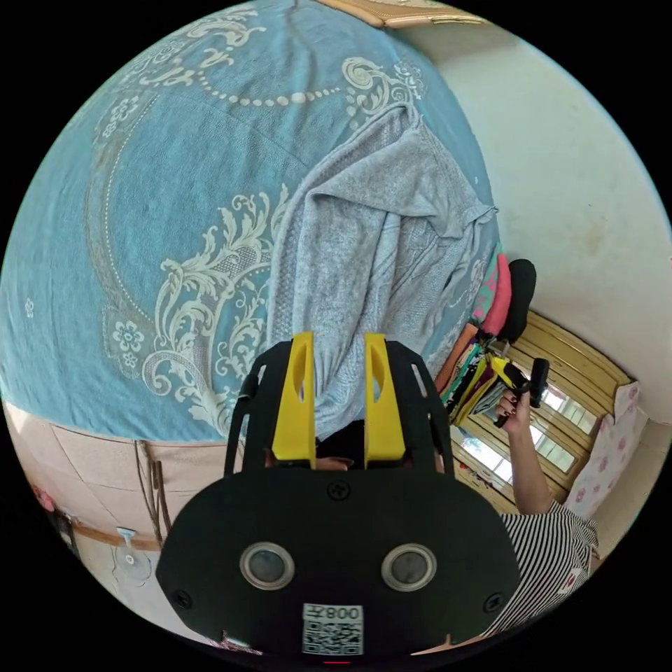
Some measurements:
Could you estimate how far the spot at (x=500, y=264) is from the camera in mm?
640
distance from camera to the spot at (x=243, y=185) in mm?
144
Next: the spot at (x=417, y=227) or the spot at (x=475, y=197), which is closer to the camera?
spot at (x=417, y=227)
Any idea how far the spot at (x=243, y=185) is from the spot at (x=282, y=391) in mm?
199
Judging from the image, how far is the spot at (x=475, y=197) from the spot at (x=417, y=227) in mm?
324
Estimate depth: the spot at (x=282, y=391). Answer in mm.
83
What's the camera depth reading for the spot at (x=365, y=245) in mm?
254
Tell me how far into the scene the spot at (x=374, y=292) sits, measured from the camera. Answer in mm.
300
